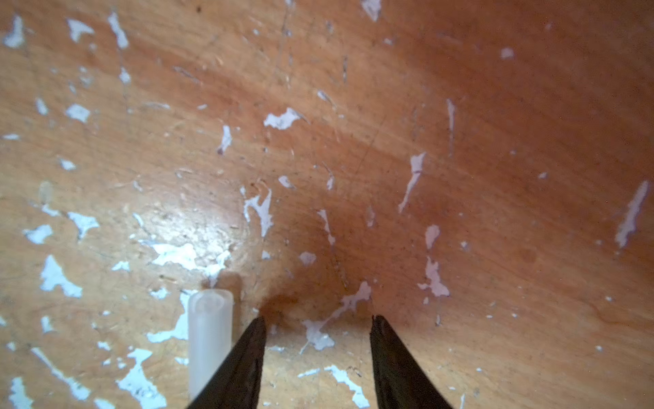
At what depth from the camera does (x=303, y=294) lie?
95 mm

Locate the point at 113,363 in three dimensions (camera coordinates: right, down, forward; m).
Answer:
(-0.086, 0.065, 0.096)

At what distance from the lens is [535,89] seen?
3.31 inches

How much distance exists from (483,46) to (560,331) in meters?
0.130

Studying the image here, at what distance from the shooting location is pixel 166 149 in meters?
0.079

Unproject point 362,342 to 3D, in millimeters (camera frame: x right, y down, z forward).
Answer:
(19, 61, 103)

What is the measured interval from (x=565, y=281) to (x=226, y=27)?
17.0cm

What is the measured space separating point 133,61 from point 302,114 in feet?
0.180

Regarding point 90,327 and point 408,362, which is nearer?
point 408,362

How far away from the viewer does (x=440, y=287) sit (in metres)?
0.100

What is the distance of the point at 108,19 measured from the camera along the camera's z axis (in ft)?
0.226

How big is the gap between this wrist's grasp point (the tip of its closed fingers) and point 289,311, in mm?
13

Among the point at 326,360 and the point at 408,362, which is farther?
the point at 326,360

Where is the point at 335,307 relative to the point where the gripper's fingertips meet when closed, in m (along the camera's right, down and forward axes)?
(0.008, -0.007, 0.004)

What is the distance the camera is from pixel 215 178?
3.23 inches

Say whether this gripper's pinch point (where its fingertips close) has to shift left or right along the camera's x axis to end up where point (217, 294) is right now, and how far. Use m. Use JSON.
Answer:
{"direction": "left", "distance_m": 0.039}

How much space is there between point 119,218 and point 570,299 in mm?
196

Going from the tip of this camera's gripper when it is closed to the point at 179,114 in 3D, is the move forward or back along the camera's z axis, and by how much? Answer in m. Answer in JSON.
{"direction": "back", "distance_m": 0.018}

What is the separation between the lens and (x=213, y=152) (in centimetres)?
8.0

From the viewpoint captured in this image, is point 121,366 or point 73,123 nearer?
point 73,123

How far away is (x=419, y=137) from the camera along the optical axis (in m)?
0.085

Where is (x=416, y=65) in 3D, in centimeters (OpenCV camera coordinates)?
(3.4, -4.3, 7.9)

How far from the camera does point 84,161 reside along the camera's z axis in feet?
0.254

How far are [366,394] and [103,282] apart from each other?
0.402 feet

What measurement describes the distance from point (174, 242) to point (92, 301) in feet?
0.133
